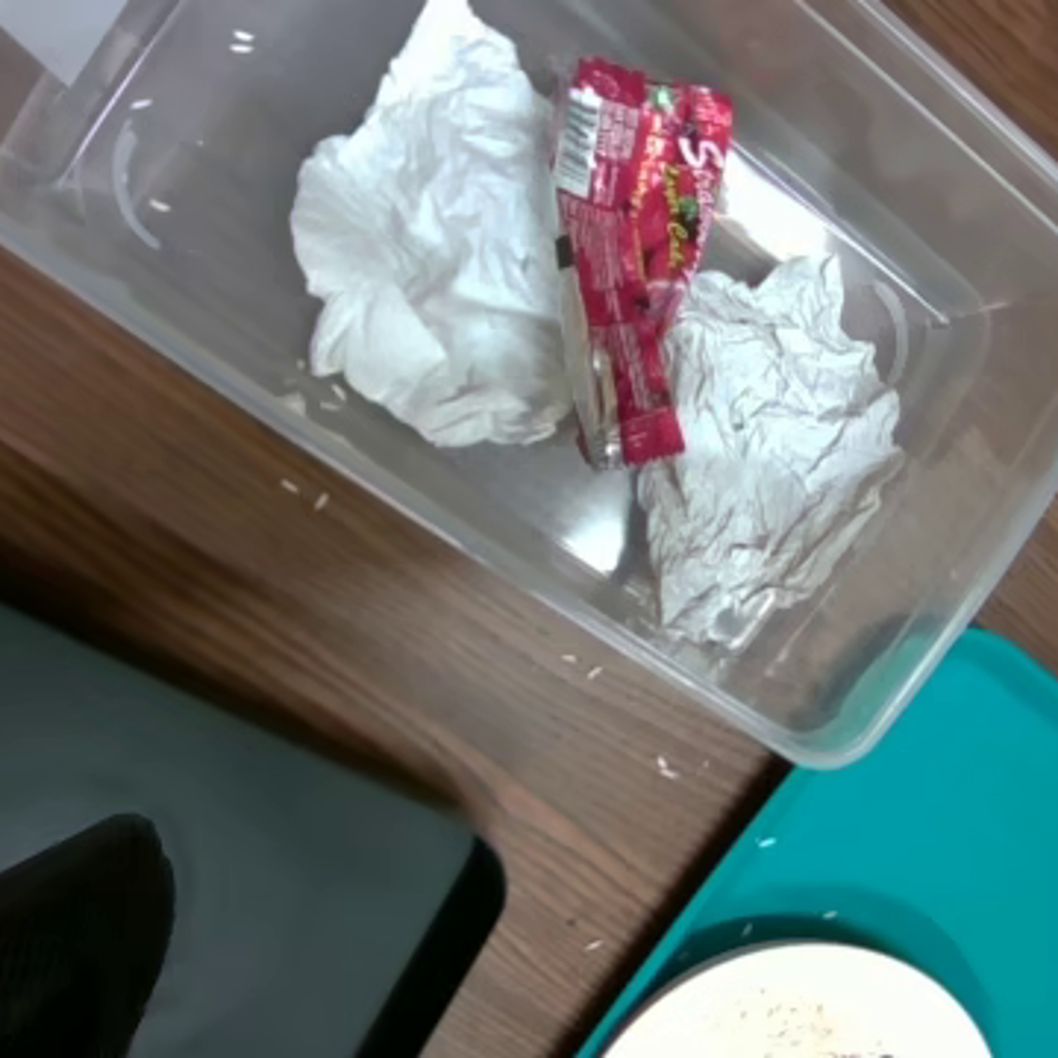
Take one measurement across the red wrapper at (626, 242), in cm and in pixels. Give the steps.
Actual size ≈ 13.2 cm
Opposite edges: (593, 459), (651, 81)
Apparent size = √((651 − 593)² + (459 − 81)²) = 382 px
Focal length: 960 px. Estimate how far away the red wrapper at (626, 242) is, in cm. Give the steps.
Depth = focal length × actual size ÷ apparent size = 960 × 13.2 ÷ 382 = 33.2 cm
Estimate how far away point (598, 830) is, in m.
0.377
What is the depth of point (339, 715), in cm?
35.3
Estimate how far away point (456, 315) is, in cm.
32.0
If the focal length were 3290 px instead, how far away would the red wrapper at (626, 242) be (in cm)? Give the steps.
Depth = focal length × actual size ÷ apparent size = 3290 × 13.2 ÷ 382 = 113.7 cm
